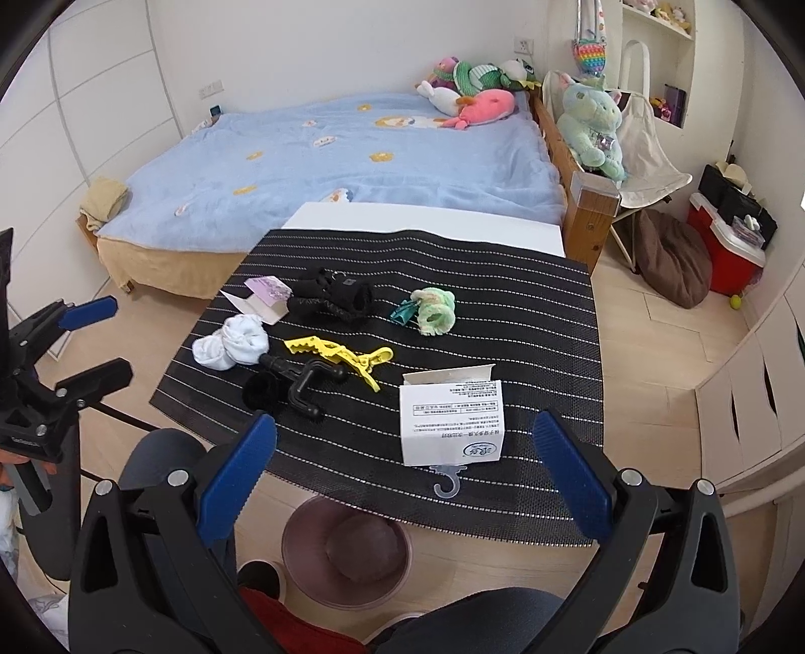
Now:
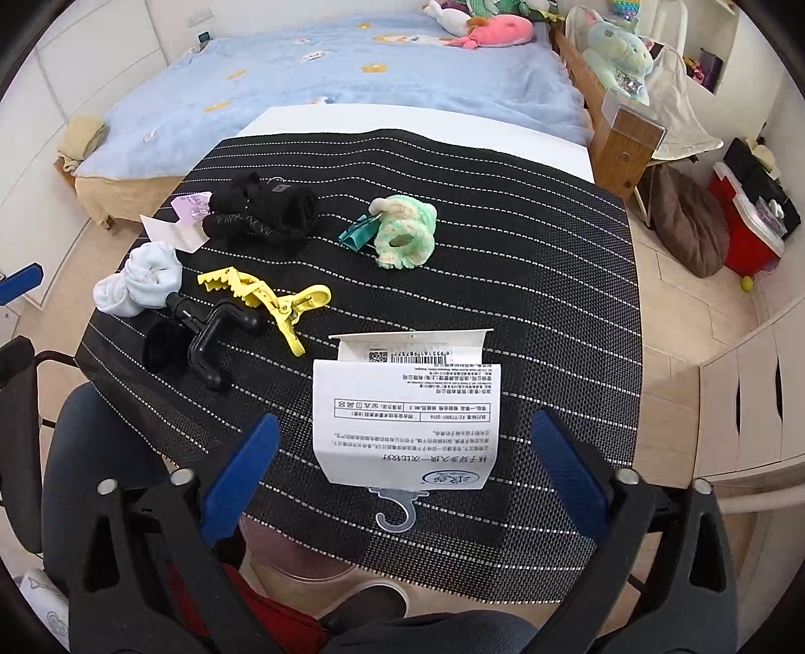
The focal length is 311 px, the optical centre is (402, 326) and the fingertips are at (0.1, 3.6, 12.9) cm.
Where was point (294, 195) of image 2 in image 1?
[360, 288]
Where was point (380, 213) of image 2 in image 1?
[419, 300]
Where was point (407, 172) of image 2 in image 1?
[429, 265]
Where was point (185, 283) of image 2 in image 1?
[272, 347]
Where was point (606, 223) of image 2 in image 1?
[573, 287]
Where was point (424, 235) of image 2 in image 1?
[448, 313]
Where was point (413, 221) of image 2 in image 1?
[442, 304]
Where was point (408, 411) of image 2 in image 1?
[453, 408]
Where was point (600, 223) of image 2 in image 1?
[569, 288]
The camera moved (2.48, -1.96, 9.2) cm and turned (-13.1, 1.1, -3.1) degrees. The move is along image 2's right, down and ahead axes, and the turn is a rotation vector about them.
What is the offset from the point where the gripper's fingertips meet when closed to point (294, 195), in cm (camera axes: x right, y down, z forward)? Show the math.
Match in image 1: (360, 288)
Lens distortion: too large to triangulate
Depth by eye ≈ 16.1 cm
Right of the camera ≈ -6.3 cm
Down from the camera ≈ -7.6 cm
From the fingertips = (right, down, depth) - fingertips = (-6.3, -7.6, 16.1) - (0.1, 3.6, 12.9) = (-6.4, -11.2, 3.2) cm
Is that point where the fingertips would close? no
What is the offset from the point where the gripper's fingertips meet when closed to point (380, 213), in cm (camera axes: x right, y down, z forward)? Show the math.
Match in image 1: (419, 300)
Lens distortion: small
Without the rotation = (419, 300) rotated by (13.1, -1.1, 3.1) degrees = (417, 227)
Shift in x = 417 - 380 = 37 px
Pixels from centre = 417 - 402 = 15 px
Depth = (focal length · move right - pixels from centre · move ahead) / shift = (311 · 2.48 - 15 · 9.2) / 37 = (771.28 - 138) / 37 = 633.28 / 37 = 17.1 cm
Right of the camera ≈ -1.3 cm
Down from the camera ≈ -6.5 cm
From the fingertips = (right, down, depth) - fingertips = (-1.3, -6.5, 17.1) - (0.1, 3.6, 12.9) = (-1.4, -10.1, 4.2) cm
Is that point where the fingertips would close? no
